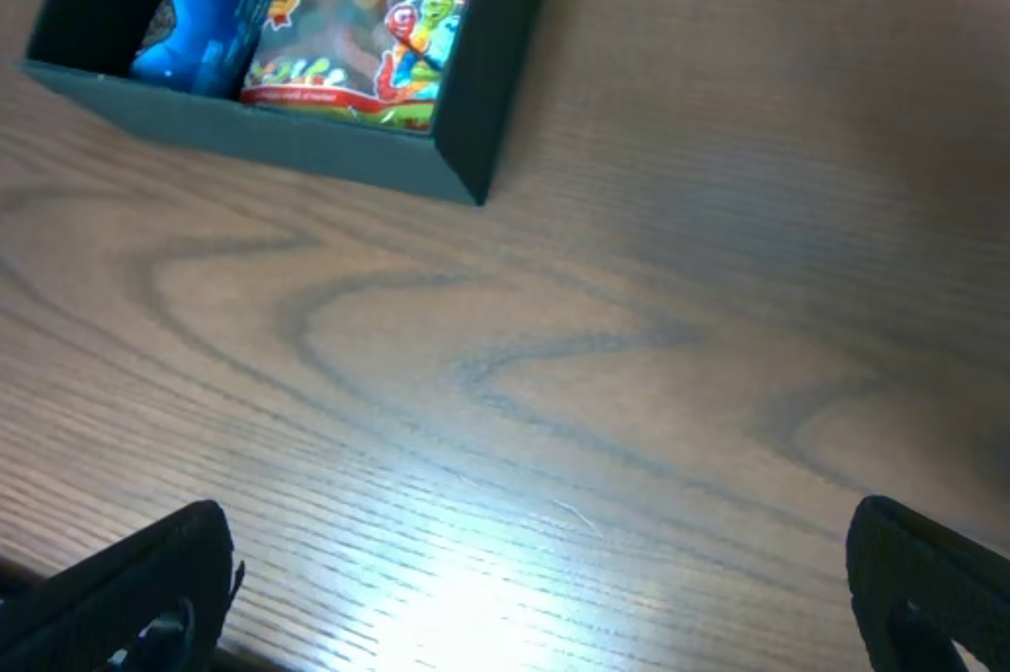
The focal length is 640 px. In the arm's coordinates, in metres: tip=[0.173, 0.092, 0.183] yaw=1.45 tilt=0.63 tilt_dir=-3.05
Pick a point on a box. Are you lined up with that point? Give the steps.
Box: at (438, 163)
Spot straight below the gripper: (596, 475)
Error right in the picture ≈ -0.060 m
Error up in the picture ≈ 0.126 m
Picture right, in the arm's axes = (cos(yaw), sin(yaw)) = (cos(1.45), sin(1.45)) = (0.121, 0.993)
Picture up, in the arm's axes = (-sin(yaw), cos(yaw)) = (-0.993, 0.121)
Move = error right · picture right + error up · picture up = -0.060 · (0.121, 0.993) + 0.126 · (-0.993, 0.121) = (-0.132, -0.044) m
Goal = tip + move = (0.173, 0.092) + (-0.132, -0.044) = (0.041, 0.048) m
Distance to move = √((-0.132)² + (-0.044)²) = 0.139 m
Lined up (within 0.02 m)? 0.139 ≥ 0.02, so no
